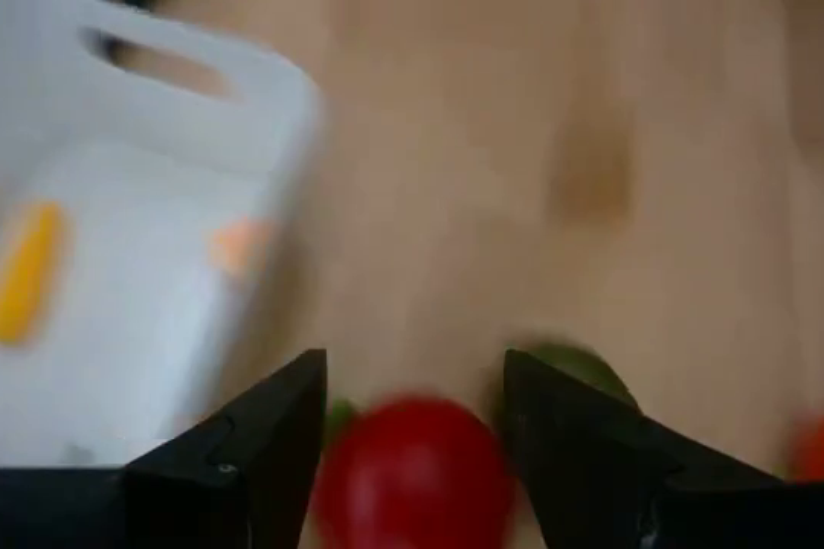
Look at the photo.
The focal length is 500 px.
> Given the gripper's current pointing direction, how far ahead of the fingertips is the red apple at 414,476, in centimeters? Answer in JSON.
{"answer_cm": 2.3}
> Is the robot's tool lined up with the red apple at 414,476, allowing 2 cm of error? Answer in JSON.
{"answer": false}
